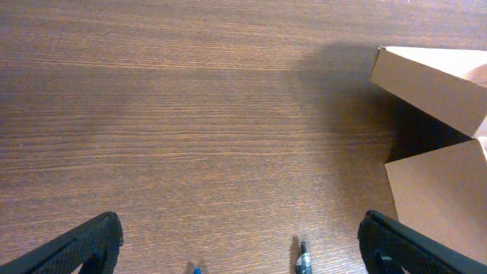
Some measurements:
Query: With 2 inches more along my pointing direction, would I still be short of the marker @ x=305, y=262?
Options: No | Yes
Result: Yes
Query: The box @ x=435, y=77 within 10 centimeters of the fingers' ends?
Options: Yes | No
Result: No
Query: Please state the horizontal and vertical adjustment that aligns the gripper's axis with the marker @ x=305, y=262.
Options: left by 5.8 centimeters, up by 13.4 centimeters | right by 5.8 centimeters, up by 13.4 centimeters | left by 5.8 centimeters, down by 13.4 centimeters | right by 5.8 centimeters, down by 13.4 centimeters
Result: right by 5.8 centimeters, down by 13.4 centimeters
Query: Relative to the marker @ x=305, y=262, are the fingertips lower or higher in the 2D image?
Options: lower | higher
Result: higher
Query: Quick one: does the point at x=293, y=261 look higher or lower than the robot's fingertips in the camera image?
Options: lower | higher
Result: lower
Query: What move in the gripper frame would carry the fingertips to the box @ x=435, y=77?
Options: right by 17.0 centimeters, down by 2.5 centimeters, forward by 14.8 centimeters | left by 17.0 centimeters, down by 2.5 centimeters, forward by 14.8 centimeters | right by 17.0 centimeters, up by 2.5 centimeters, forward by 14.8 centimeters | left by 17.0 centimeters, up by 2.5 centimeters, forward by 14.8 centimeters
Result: right by 17.0 centimeters, up by 2.5 centimeters, forward by 14.8 centimeters
